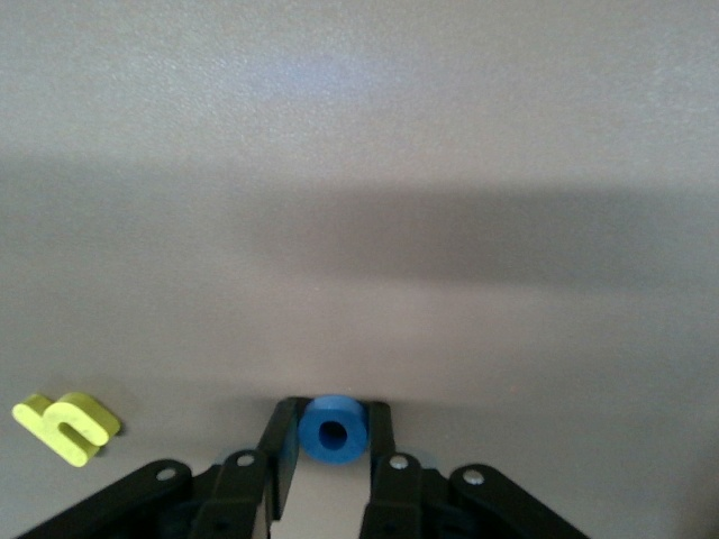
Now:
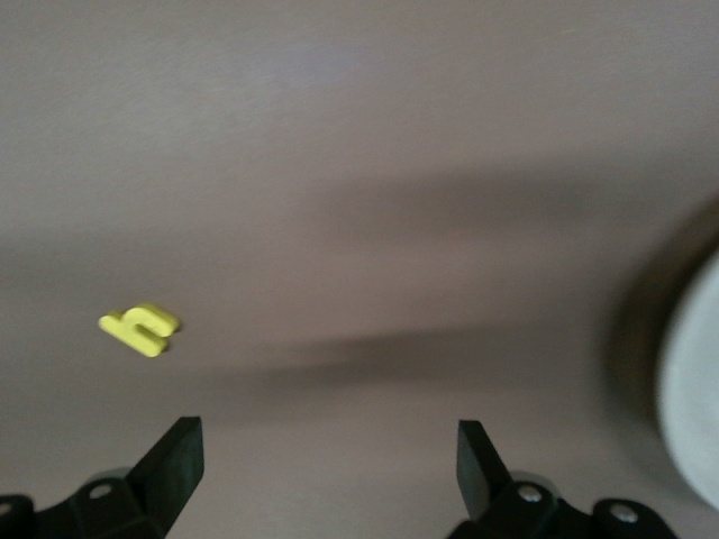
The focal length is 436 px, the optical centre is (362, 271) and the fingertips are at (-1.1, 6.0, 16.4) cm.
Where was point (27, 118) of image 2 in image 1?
out of view
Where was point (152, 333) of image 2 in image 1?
[82, 437]
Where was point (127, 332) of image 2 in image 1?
[49, 431]
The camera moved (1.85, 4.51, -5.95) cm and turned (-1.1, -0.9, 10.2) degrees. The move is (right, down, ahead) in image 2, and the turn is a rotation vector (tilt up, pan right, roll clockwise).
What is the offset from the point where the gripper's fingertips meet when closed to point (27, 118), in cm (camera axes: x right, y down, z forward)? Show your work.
Match in image 1: out of view, so can't triangulate
Depth by eye ≈ 20.2 cm
Right of the camera ≈ -15.7 cm
Down from the camera ≈ -7.2 cm
Offset = (right, down, depth) - fingertips = (-15.7, -7.2, 20.2) - (-1.1, 6.0, 16.4) = (-14.6, -13.2, 3.8) cm
Would the fingertips close on that exact spot? no
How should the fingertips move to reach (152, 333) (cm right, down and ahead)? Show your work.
Match in image 1: (82, 437)
Lens distortion: small
Without the rotation = (82, 437) rotated by (1.1, 0.9, -10.2) degrees = (126, 471)
Shift in y = 471 - 333 = 138 px
Pixels from centre = 471 - 271 = 200 px
Depth = (focal length * move down - pixels from centre * move ahead) / shift = (436 * 4.51 - 200 * (-5.95)) / 138 = (1966.36 - (-1190)) / 138 = 3156.36 / 138 = 22.9 cm
Right of the camera = (x - centre x) * depth / focal length = (152 - 362) * 22.9 / 436 = -11.0 cm
Down from the camera = (y - centre y) * depth / focal length = (333 - 271) * 22.9 / 436 = 3.3 cm
Offset = (right, down, depth) - fingertips = (-11.0, 3.3, 22.9) - (-1.1, 6.0, 16.4) = (-9.9, -2.7, 6.5) cm
Would the fingertips close on that exact spot? no
